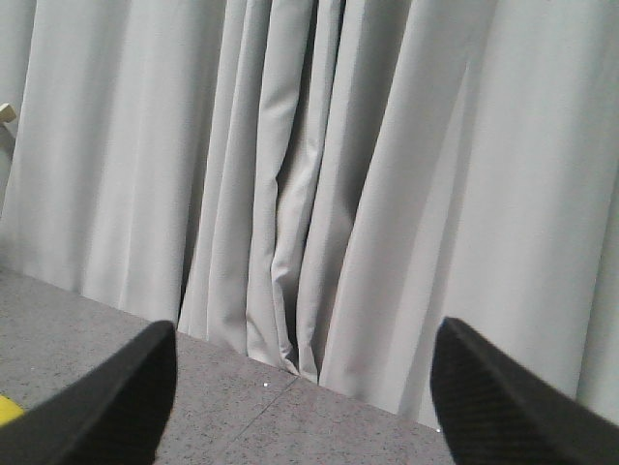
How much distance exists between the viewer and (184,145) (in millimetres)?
682

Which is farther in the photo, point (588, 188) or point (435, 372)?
point (588, 188)

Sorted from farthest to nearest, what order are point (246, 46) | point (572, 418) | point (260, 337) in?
point (260, 337) → point (246, 46) → point (572, 418)

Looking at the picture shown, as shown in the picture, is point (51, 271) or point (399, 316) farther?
point (51, 271)

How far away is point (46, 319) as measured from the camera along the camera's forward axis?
66.8 cm

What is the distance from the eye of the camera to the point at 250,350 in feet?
2.194

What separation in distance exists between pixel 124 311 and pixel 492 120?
1.937ft

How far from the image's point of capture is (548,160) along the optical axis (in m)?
0.499

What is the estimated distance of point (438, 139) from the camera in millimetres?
558

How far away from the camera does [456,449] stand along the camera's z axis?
0.104 meters

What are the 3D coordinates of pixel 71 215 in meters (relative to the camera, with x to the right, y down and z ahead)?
(-0.390, -0.010, 0.769)

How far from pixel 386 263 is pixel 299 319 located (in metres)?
0.135

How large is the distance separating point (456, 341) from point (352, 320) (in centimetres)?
50.5

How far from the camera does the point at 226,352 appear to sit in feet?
2.184

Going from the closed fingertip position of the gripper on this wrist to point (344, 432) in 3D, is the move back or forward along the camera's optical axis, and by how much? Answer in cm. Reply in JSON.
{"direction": "forward", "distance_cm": 41.3}

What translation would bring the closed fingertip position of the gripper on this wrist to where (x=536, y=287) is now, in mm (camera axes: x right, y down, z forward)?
(240, 39, 398)

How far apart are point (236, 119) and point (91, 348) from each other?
346 millimetres

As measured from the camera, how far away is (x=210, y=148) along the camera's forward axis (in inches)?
25.34

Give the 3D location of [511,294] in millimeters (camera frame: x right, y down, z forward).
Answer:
(221, 81, 531)

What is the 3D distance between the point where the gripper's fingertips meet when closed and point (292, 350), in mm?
539

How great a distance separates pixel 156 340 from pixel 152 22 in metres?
0.667

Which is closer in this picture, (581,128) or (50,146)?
(581,128)

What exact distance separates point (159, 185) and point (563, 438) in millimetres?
676

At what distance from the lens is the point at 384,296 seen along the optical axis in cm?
59.8

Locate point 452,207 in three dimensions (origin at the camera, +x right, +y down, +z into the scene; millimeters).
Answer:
(167, -17, 571)

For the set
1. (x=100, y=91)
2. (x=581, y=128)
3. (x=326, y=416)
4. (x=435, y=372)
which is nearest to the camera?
(x=435, y=372)

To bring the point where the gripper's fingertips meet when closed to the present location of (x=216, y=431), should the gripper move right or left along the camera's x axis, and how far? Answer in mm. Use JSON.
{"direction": "left", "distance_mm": 100}
